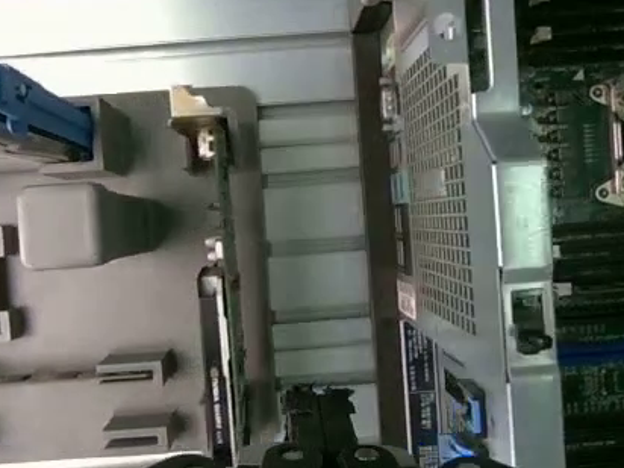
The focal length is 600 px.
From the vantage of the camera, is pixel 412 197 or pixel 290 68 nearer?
pixel 412 197

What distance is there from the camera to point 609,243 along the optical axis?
1.109ft

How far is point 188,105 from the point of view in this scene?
0.219m

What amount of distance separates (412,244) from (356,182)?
66 mm

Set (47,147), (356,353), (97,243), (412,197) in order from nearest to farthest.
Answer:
(97,243) → (47,147) → (412,197) → (356,353)

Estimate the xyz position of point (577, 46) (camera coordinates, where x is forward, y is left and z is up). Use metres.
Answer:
(0.333, -0.146, 0.104)

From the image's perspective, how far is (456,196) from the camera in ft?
0.719

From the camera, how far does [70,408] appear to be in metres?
0.336

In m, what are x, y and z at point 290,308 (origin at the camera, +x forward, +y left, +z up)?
(0.348, 0.013, -0.043)

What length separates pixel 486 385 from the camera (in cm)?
20.4

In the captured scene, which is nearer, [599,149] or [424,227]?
[424,227]

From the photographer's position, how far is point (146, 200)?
1.078 feet

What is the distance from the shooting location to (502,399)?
7.49 inches

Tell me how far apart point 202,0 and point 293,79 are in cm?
6.9

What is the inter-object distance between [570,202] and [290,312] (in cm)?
16.9

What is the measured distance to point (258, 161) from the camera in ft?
1.118

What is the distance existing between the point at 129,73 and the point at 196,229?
9.9 centimetres
